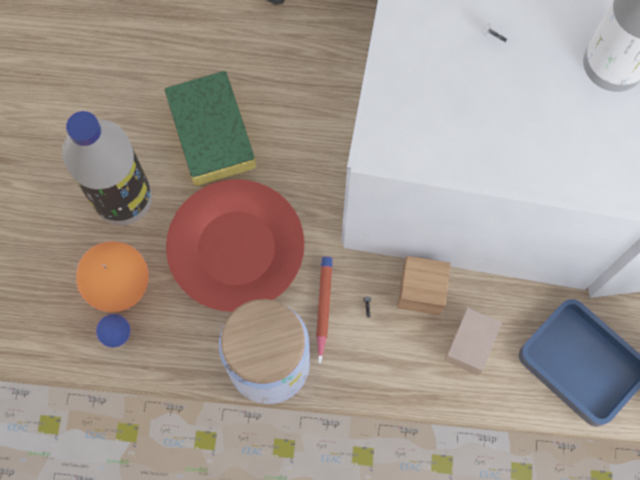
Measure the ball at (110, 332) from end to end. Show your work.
Actual size ~ 3.3 cm
Edges: (101, 342), (125, 319)
Size in the image = sqrt((125 - 101)**2 + (342 - 319)**2) = 33 px
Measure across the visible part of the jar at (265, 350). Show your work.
Actual size ~ 8.3 cm
Edges: (220, 353), (308, 349)
Size in the image = sqrt((308 - 220)**2 + (353 - 349)**2) = 88 px
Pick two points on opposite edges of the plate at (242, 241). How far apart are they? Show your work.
Actual size ~ 14.8 cm
Edges: (168, 263), (300, 224)
Size in the image = sqrt((300 - 168)**2 + (263 - 224)**2) = 138 px
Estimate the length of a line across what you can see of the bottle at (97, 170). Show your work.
Actual size ~ 6.2 cm
Edges: (76, 181), (134, 152)
Size in the image = sqrt((134 - 76)**2 + (181 - 152)**2) = 65 px
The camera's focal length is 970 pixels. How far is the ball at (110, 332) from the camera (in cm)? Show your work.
Distance = focal length * actual size / size in the image = 970 * 3.3 / 33 = 97.0 cm
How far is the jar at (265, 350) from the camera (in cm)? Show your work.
Distance = focal length * actual size / size in the image = 970 * 8.3 / 88 = 91.5 cm
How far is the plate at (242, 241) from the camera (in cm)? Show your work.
Distance = focal length * actual size / size in the image = 970 * 14.8 / 138 = 104.0 cm
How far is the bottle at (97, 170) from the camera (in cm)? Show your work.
Distance = focal length * actual size / size in the image = 970 * 6.2 / 65 = 92.5 cm
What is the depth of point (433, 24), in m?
0.889
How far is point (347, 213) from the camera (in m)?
0.952
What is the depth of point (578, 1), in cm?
89.6
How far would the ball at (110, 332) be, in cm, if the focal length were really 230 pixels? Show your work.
Distance = focal length * actual size / size in the image = 230 * 3.3 / 33 = 23.0 cm
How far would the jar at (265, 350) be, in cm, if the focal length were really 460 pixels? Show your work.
Distance = focal length * actual size / size in the image = 460 * 8.3 / 88 = 43.4 cm
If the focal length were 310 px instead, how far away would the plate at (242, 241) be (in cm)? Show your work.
Distance = focal length * actual size / size in the image = 310 * 14.8 / 138 = 33.2 cm
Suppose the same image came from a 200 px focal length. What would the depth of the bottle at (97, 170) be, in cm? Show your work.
Distance = focal length * actual size / size in the image = 200 * 6.2 / 65 = 19.1 cm
